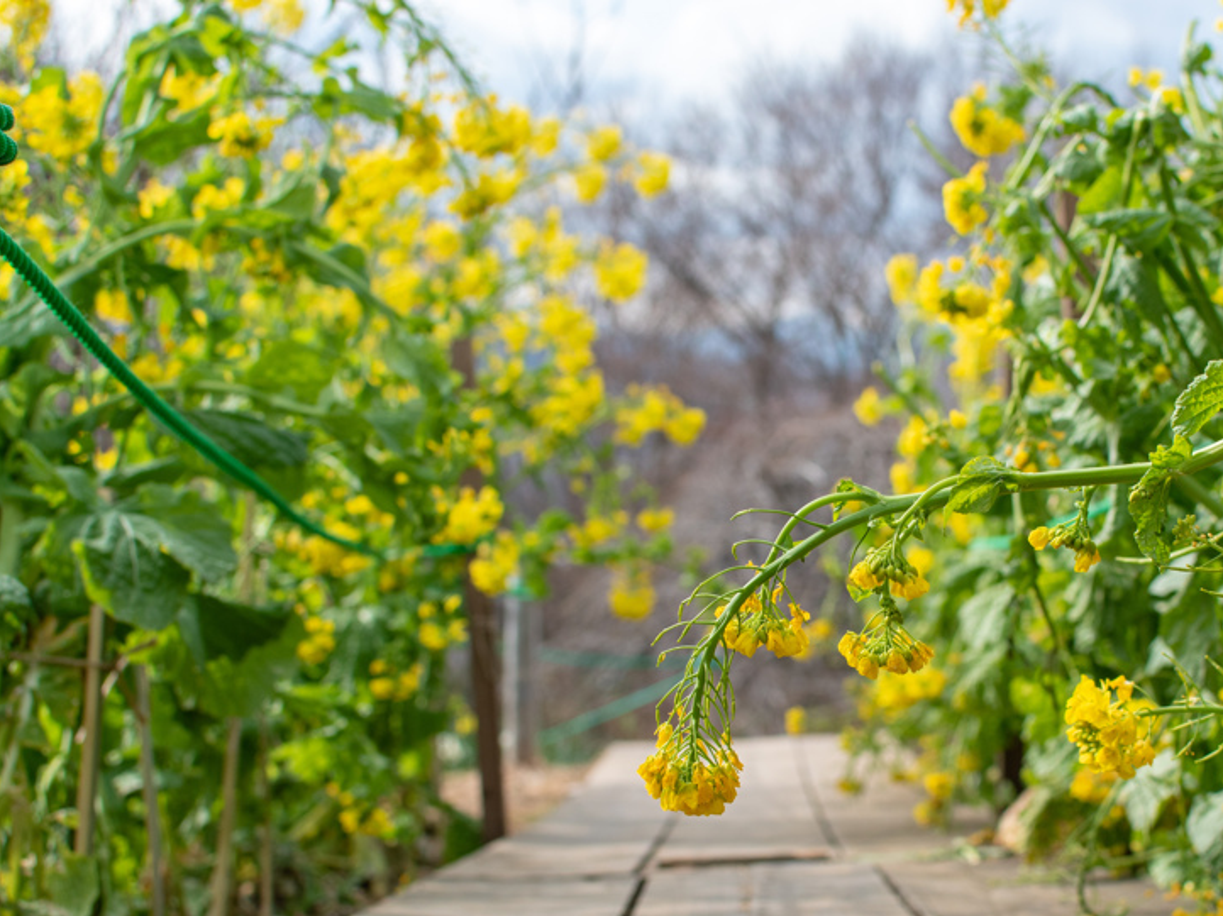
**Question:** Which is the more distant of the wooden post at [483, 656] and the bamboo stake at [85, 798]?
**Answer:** The wooden post

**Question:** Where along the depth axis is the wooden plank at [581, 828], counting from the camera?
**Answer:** 190.8 centimetres

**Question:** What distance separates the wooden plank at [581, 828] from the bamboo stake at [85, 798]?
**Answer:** 88.6 centimetres

